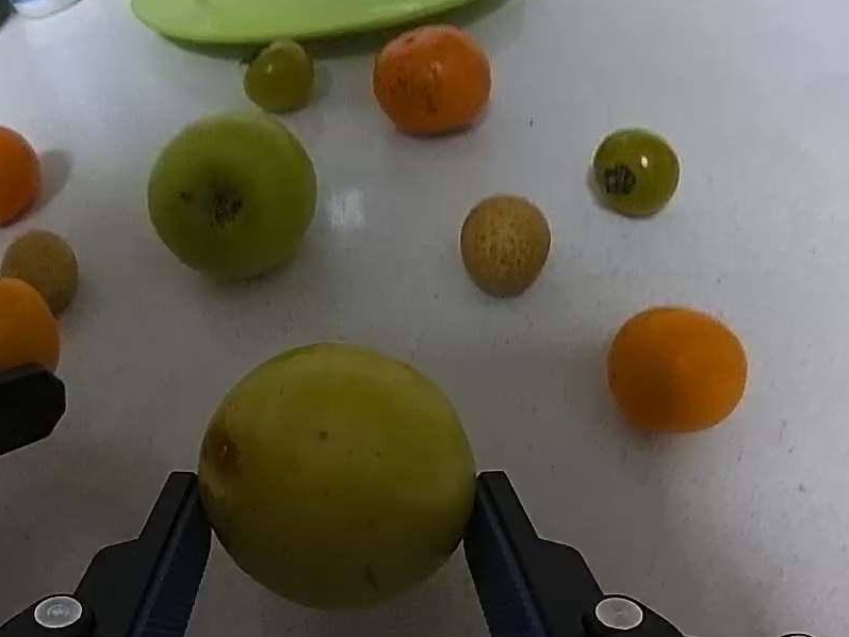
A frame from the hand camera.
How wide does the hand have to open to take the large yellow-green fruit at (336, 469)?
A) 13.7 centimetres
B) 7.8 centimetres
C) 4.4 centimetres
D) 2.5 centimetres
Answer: C
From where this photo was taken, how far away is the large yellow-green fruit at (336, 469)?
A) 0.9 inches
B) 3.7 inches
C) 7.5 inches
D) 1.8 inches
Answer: B
